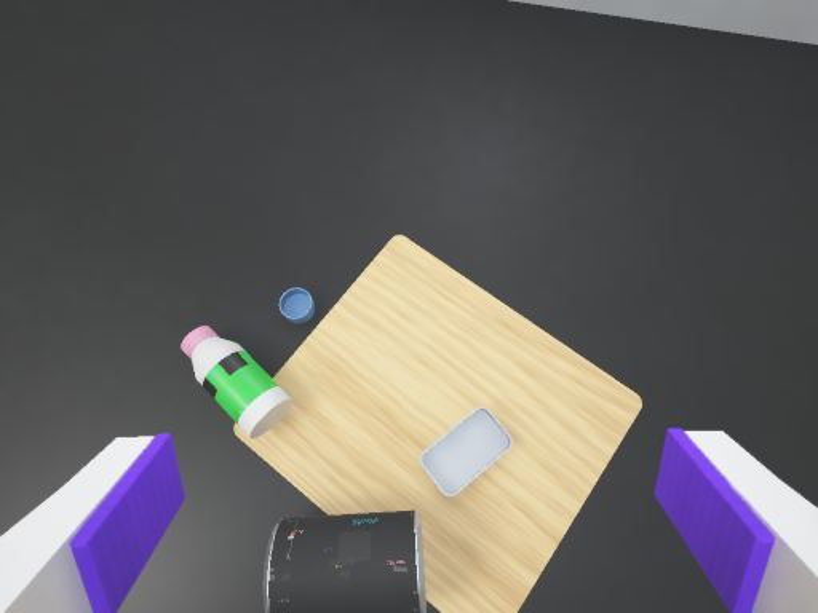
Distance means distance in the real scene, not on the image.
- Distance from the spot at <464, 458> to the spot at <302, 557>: 0.153 m
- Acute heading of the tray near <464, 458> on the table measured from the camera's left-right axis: 38 deg
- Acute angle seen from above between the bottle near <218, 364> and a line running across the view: 44 deg
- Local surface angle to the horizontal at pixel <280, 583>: 2 deg
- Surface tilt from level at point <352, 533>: 45 deg
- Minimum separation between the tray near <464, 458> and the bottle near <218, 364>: 0.120 m
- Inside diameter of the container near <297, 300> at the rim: 0.028 m
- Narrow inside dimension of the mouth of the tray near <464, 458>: 0.040 m
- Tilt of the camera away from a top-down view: 19 deg
